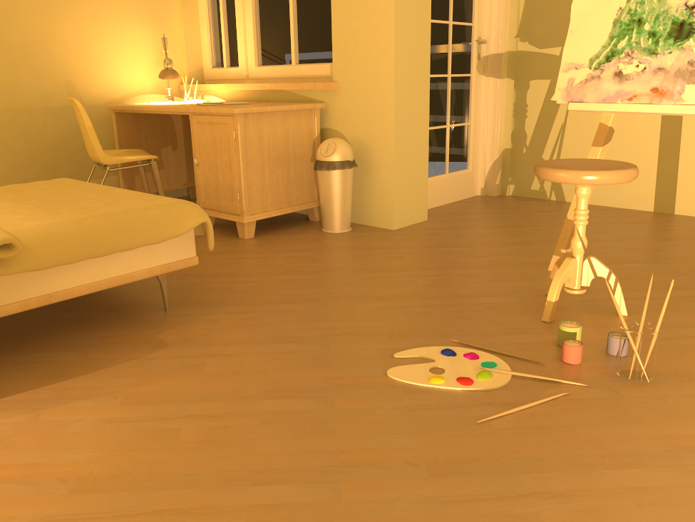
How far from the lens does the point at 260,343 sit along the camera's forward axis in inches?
84.7

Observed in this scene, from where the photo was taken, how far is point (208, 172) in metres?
3.65

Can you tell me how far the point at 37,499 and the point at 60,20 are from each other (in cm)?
355

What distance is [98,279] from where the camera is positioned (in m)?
2.17

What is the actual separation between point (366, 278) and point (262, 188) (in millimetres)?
1089

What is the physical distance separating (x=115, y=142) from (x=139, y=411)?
3011mm

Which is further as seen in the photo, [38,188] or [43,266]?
[38,188]

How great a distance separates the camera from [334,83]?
12.2 ft

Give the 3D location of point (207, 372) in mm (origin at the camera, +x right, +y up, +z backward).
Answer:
(-431, -344, -1943)

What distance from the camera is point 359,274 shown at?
9.44 ft

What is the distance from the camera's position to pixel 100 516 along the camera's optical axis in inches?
51.4

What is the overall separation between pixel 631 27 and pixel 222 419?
216 cm

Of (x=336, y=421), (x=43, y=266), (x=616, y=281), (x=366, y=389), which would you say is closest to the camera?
(x=336, y=421)

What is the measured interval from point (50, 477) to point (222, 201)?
235cm

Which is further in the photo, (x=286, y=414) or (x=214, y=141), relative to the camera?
(x=214, y=141)

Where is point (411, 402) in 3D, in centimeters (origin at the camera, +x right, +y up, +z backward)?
(18, -39, -174)

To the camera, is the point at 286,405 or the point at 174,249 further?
the point at 174,249

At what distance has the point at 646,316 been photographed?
2.32 meters

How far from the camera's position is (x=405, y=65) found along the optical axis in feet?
11.6

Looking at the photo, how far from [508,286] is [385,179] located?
4.02ft

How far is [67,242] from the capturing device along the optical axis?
6.64ft

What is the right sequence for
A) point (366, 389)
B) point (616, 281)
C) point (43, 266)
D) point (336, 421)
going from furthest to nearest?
point (616, 281)
point (43, 266)
point (366, 389)
point (336, 421)

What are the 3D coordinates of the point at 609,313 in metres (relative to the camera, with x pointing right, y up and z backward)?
(0.98, -0.19, -2.36)
